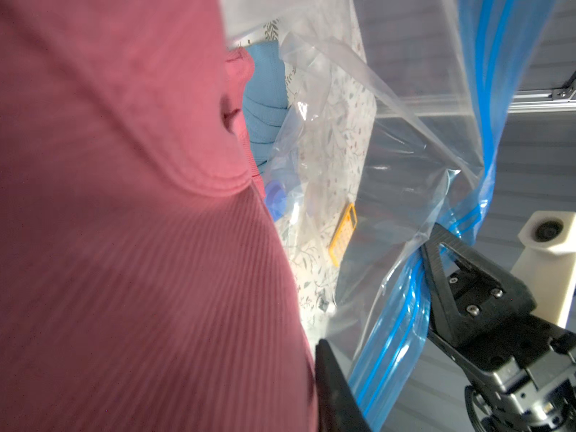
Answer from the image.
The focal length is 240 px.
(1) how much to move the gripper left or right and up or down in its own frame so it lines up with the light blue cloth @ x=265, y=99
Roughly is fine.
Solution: left: 36 mm, up: 73 mm
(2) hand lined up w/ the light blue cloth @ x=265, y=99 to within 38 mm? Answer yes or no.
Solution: no
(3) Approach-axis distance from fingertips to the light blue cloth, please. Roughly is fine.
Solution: 255 mm
